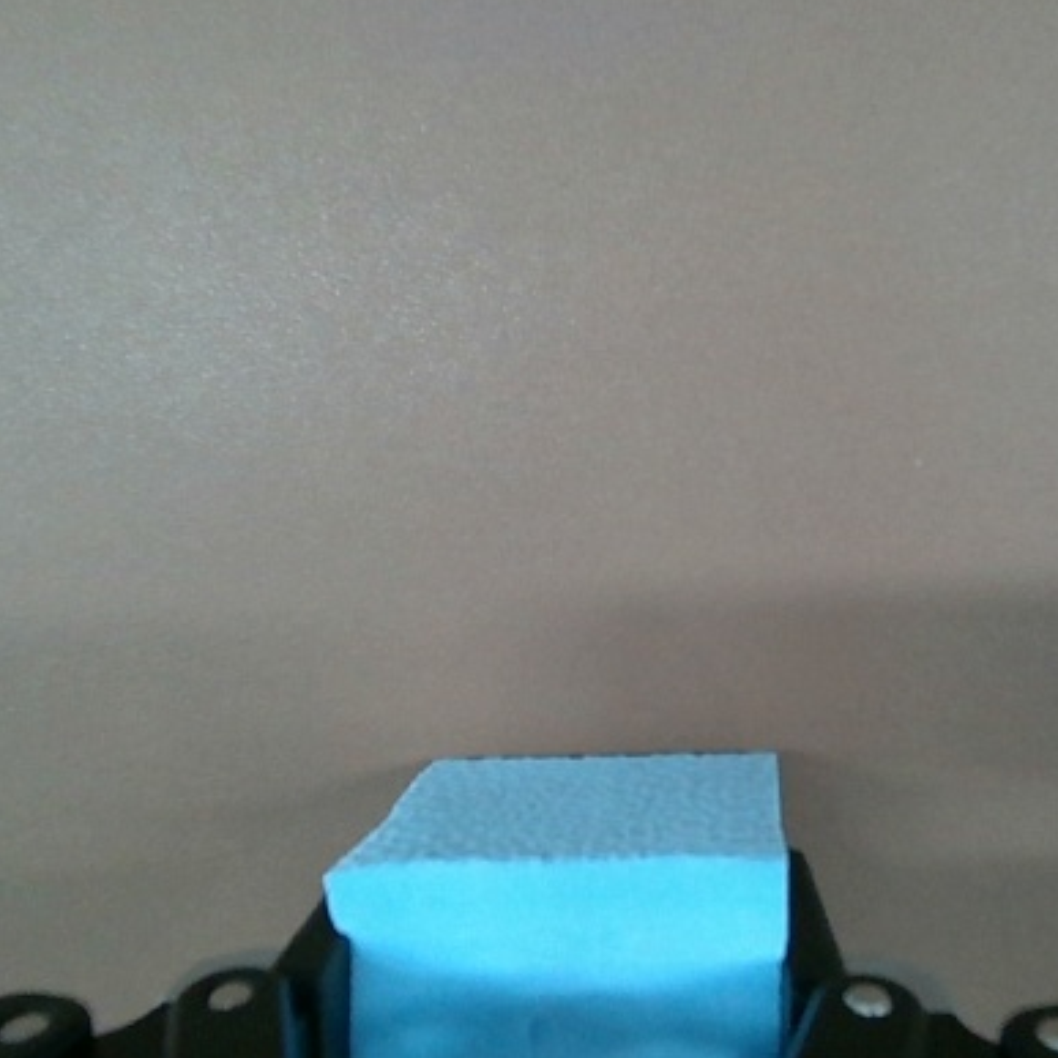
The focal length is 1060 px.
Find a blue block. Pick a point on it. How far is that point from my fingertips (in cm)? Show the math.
Where the fingertips would meet: pixel (587, 903), depth ≈ 16.4 cm
Blue block: pixel (570, 925), depth ≈ 12.9 cm
Forward = object depth - fingertip depth = 12.9 - 16.4 = -3.5 cm
Right of the fingertips ≈ 0.0 cm
Down from the fingertips ≈ -1.0 cm
Total distance = √(forward² + right² + down²) = √((-3.5)² + 0.0² + (-1.0)²) = 3.6 cm
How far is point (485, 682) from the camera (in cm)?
18.6
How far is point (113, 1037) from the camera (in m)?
0.114
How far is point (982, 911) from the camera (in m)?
0.186
